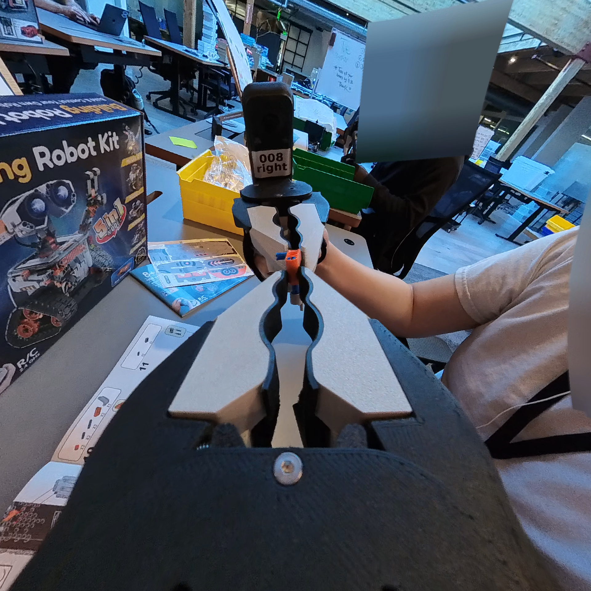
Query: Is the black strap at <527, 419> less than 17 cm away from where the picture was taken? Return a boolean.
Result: False
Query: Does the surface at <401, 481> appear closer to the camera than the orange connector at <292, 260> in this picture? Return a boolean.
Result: True
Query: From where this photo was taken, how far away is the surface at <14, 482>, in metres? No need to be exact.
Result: 0.21 m.
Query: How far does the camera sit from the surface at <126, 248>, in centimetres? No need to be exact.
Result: 37 cm.
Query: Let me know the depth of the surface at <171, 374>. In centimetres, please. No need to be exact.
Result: 7 cm.
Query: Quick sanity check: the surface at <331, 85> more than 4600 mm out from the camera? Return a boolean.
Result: False
